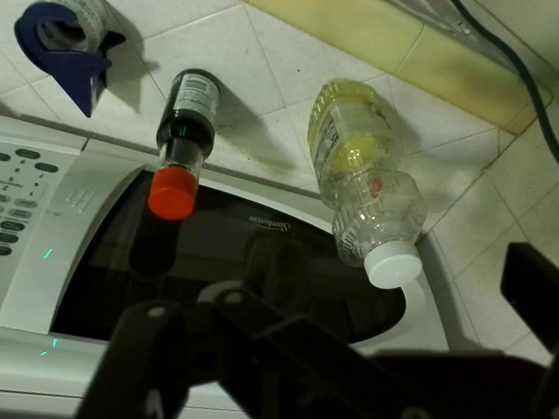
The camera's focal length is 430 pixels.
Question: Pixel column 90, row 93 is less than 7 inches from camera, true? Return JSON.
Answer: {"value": false}

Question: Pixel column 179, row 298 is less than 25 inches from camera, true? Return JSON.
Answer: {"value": true}

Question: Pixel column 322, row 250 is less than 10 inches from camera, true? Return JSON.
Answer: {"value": false}

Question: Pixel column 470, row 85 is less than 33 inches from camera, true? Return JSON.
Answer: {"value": true}

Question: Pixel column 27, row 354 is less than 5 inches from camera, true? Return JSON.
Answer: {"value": false}

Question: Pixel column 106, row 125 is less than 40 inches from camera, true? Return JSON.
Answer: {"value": true}

